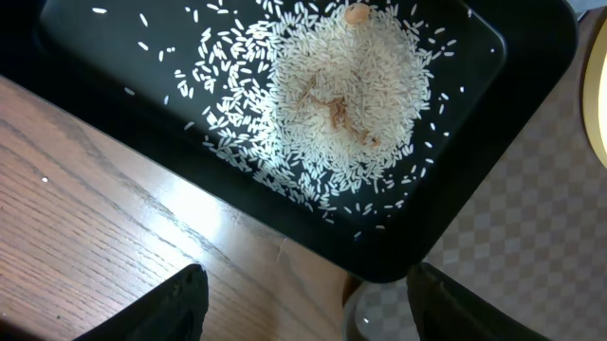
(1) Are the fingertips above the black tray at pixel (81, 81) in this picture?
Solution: No.
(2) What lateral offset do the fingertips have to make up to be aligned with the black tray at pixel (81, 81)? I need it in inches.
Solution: Left by 5.1 inches.
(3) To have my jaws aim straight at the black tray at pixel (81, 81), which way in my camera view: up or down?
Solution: Up.
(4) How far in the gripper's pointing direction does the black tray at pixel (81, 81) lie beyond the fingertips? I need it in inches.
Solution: About 4.4 inches.
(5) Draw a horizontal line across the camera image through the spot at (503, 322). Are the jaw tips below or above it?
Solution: Above.
